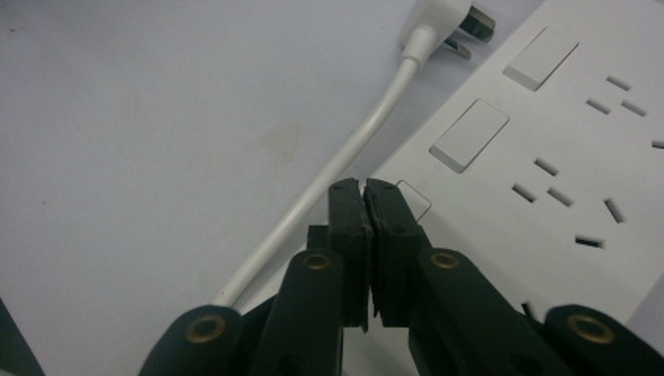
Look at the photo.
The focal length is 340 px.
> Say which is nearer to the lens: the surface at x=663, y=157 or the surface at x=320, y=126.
The surface at x=663, y=157.
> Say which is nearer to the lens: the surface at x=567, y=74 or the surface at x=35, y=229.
The surface at x=567, y=74.
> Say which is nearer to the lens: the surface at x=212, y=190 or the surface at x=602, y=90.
The surface at x=602, y=90.
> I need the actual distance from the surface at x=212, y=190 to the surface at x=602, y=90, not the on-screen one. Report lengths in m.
0.161 m.
